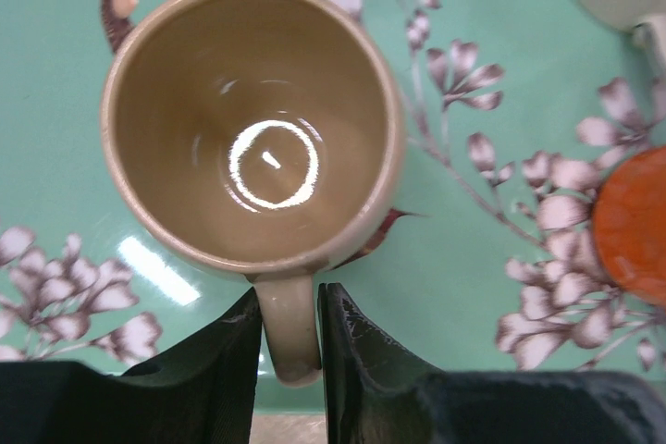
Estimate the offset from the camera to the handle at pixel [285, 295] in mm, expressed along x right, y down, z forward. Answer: (-10, 21, 120)
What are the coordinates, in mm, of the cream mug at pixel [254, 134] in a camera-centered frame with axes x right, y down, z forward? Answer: (-27, -38, 166)
